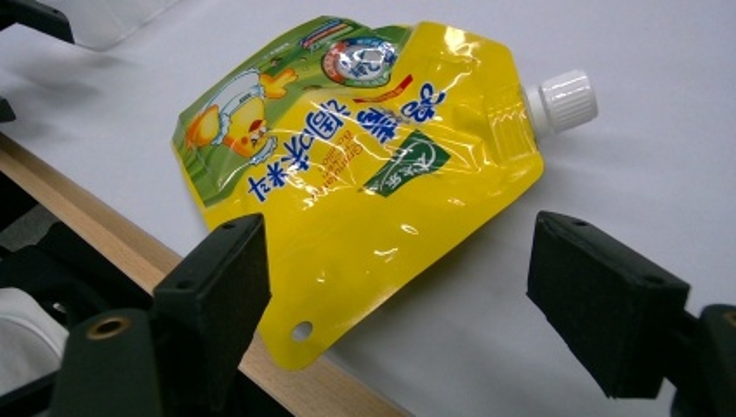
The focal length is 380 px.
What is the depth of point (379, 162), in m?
0.16
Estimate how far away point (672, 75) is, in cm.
18.6
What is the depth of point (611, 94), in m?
0.18
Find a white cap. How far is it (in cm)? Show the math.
Position in the image: (561, 101)
Edge pixels: (552, 78), (569, 127)
Size in the image = √((569 - 552)² + (127 - 78)²) = 52 px
True size ≈ 2.2 cm
Distance = focal length × true size / size in the image = 380 × 2.2 / 52 = 16.1 cm
